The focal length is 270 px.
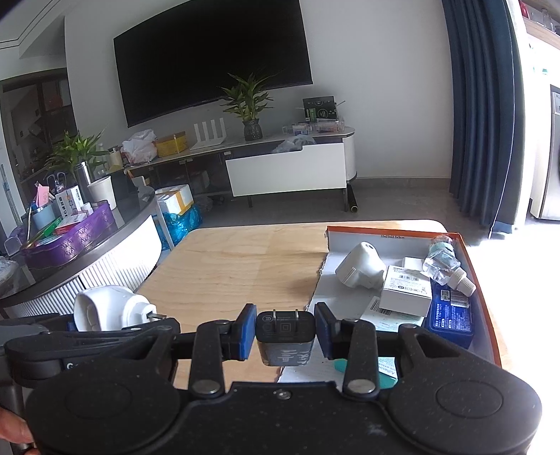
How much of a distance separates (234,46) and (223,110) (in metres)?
0.424

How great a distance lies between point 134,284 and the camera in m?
0.686

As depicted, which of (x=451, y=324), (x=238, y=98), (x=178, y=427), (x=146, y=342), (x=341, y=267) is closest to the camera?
(x=178, y=427)

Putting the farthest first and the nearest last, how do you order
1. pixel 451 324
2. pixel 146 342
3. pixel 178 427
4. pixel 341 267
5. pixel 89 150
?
pixel 89 150, pixel 341 267, pixel 451 324, pixel 146 342, pixel 178 427

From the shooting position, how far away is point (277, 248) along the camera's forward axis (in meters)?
0.490

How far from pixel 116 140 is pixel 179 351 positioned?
7.339ft

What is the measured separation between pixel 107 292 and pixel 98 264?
0.524 metres

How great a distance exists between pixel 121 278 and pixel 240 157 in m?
0.906

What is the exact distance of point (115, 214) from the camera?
2.259ft

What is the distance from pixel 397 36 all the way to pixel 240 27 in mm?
909

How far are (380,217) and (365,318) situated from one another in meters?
1.134

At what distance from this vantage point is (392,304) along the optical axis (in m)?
0.259

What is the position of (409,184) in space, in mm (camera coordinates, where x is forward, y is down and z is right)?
(1572, -292, 834)

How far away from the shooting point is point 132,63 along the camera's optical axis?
55.36 inches

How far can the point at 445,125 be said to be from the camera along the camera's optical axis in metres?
1.318

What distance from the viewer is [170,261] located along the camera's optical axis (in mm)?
513

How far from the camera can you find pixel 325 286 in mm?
371

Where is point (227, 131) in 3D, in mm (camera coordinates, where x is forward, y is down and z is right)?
(1614, -619, -334)

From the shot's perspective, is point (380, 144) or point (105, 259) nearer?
point (105, 259)

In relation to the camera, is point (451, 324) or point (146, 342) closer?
point (146, 342)

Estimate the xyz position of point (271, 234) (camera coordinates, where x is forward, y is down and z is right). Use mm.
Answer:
(539, 15, -17)

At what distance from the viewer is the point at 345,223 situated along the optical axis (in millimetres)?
529

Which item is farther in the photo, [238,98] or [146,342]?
[238,98]
